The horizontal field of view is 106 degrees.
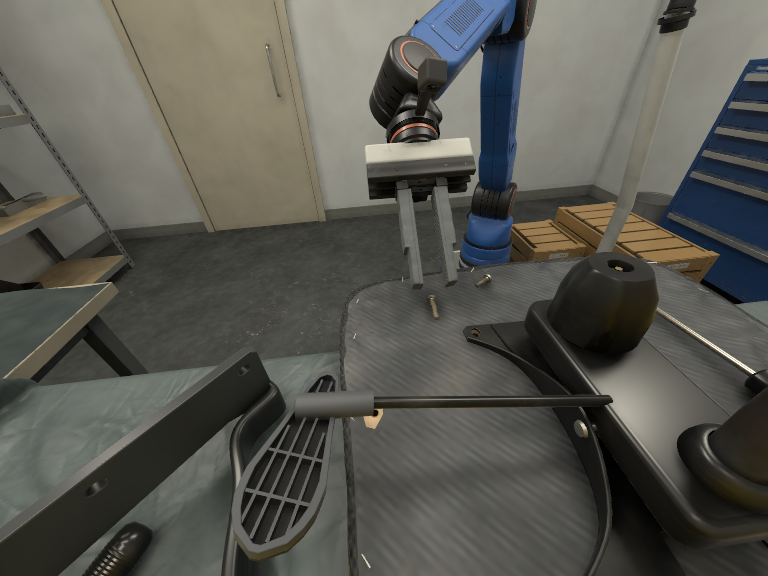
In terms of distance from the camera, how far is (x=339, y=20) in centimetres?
178.8

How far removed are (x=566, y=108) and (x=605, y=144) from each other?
1.690 feet

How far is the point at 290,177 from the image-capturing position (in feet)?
7.485

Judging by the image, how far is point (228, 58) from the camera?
1.822m

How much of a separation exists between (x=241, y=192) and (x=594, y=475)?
8.616ft

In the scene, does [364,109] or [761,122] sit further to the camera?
[364,109]

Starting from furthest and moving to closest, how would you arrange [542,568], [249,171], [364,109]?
1. [249,171]
2. [364,109]
3. [542,568]

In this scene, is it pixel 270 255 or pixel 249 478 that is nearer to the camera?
pixel 249 478

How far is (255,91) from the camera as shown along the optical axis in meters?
1.935

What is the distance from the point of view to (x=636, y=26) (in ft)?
6.416

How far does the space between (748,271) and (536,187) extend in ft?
5.163

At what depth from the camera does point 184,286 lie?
184.0 cm

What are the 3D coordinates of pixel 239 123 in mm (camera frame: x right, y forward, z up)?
(-1012, 2033, 1152)

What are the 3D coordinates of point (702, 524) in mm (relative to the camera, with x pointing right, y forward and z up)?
(156, 142, -116)

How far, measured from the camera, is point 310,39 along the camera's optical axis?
1.826 m

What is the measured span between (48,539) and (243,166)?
2442mm

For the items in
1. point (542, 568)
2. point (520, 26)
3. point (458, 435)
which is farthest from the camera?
point (520, 26)

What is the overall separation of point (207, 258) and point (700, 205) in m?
2.893

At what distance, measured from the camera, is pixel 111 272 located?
1881 millimetres

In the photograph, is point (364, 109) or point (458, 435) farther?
point (364, 109)

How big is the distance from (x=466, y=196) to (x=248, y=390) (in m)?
2.580

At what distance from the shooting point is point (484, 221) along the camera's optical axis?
3.743 ft

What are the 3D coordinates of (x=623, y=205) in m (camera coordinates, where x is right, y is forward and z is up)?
(0.703, 0.852, 0.242)
